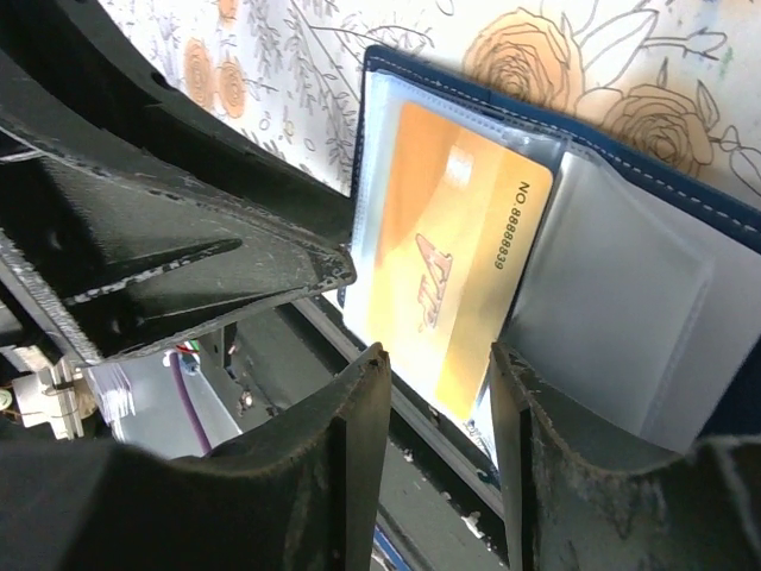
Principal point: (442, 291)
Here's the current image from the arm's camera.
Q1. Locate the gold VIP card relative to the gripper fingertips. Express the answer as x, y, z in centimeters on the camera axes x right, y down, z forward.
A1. (0.8, -4.4, -0.8)

